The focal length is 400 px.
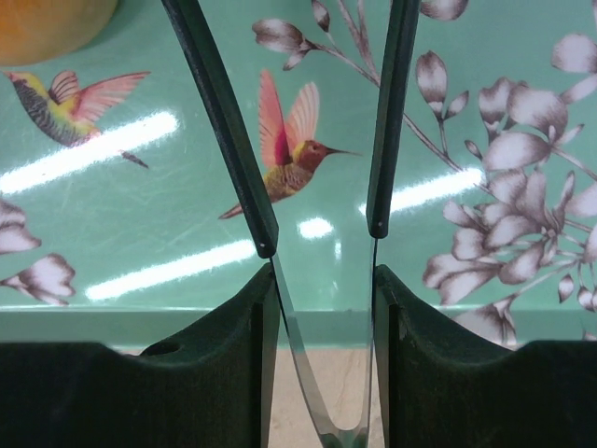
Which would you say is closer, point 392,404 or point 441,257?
point 392,404

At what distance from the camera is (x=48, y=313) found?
0.210 metres

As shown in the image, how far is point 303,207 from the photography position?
0.188 m

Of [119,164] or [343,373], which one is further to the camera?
[343,373]

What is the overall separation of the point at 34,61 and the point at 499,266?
21.7 cm

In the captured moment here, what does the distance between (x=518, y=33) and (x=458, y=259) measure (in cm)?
10.6

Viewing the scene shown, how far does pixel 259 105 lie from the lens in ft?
0.558

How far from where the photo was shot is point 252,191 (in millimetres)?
126

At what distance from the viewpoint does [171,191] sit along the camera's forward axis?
18.5cm

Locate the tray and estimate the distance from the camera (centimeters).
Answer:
[115,233], 19.3 centimeters

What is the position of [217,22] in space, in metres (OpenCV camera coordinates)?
(-0.031, -0.077, 0.158)

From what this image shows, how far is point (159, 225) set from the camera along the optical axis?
192 millimetres

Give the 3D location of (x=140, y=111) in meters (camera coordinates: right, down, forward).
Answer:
(-0.064, -0.046, 0.171)

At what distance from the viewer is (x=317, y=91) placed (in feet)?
0.551

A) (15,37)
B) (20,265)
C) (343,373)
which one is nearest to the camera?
(15,37)

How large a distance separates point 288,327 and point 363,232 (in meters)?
0.066

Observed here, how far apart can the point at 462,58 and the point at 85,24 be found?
0.461 feet

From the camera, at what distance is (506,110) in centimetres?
17.1
